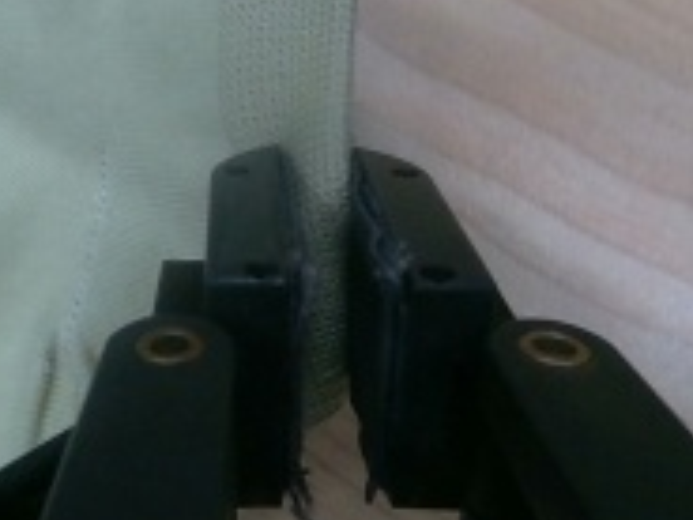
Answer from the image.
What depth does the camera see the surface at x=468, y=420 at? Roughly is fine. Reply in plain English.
The surface at x=468, y=420 is at a depth of 8 centimetres.
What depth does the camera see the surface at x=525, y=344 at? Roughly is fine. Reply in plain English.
The surface at x=525, y=344 is at a depth of 8 centimetres.
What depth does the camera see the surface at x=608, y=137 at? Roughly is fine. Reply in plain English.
The surface at x=608, y=137 is at a depth of 14 centimetres.
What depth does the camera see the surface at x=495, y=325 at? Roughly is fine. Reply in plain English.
The surface at x=495, y=325 is at a depth of 8 centimetres.
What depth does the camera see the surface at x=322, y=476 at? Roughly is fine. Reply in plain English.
The surface at x=322, y=476 is at a depth of 13 centimetres.
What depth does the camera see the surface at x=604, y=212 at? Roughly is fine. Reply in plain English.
The surface at x=604, y=212 is at a depth of 14 centimetres.
